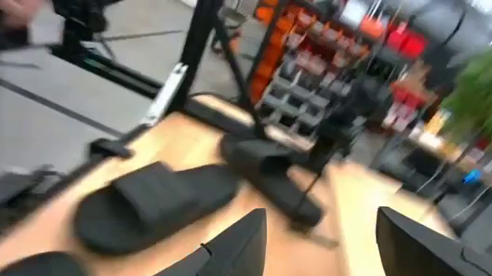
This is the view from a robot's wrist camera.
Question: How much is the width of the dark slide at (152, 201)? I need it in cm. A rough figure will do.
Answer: 9 centimeters

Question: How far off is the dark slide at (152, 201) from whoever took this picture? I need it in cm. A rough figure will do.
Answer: 36 centimeters

